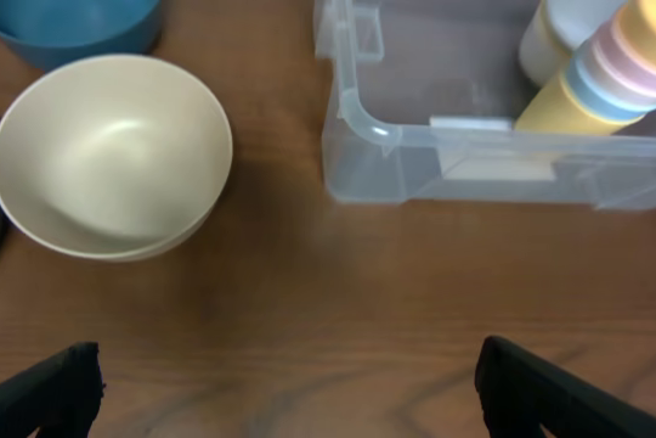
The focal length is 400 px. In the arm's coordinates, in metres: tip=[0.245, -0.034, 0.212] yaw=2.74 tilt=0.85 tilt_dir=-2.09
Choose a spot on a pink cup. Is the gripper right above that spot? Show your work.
Pink cup: pixel (635, 73)
Going straight down, the gripper lands at: (238, 374)
Gap right in the image ≈ 0.261 m
Gap up in the image ≈ 0.198 m
Image right, in the arm's axes = (cos(yaw), sin(yaw)) = (cos(2.74), sin(2.74)) = (-0.920, 0.391)
Image up, in the arm's axes = (-sin(yaw), cos(yaw)) = (-0.391, -0.920)
Move = gap right · image right + gap up · image up = 0.261 · (-0.920, 0.391) + 0.198 · (-0.391, -0.920) = (-0.318, -0.080) m
New position = tip + move = (0.245, -0.034) + (-0.318, -0.080) = (-0.073, -0.114) m
Length of the move = √((-0.318)² + (-0.080)²) = 0.328 m
Lined up (within 0.02 m)? 0.328 ≥ 0.02, so no
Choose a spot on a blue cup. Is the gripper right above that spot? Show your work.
Blue cup: pixel (55, 32)
Going straight down, the gripper lands at: (238, 374)
Gap right in the image ≈ -0.202 m
Gap up in the image ≈ 0.317 m
Image right, in the arm's axes = (cos(yaw), sin(yaw)) = (cos(2.74), sin(2.74)) = (-0.920, 0.391)
Image up, in the arm's axes = (-sin(yaw), cos(yaw)) = (-0.391, -0.920)
Move = gap right · image right + gap up · image up = -0.202 · (-0.920, 0.391) + 0.317 · (-0.391, -0.920) = (0.062, -0.371) m
New position = tip + move = (0.245, -0.034) + (0.062, -0.371) = (0.307, -0.405) m
Length of the move = √(0.062² + (-0.371)²) = 0.376 m
Lined up (within 0.02 m)? 0.376 ≥ 0.02, so no
